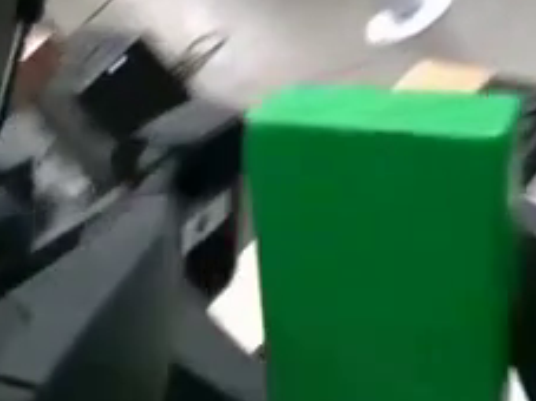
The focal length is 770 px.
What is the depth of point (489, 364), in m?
0.091
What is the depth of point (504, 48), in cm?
191.9
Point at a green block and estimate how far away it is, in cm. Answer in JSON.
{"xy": [374, 163], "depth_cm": 8.9}
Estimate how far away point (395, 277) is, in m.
0.091
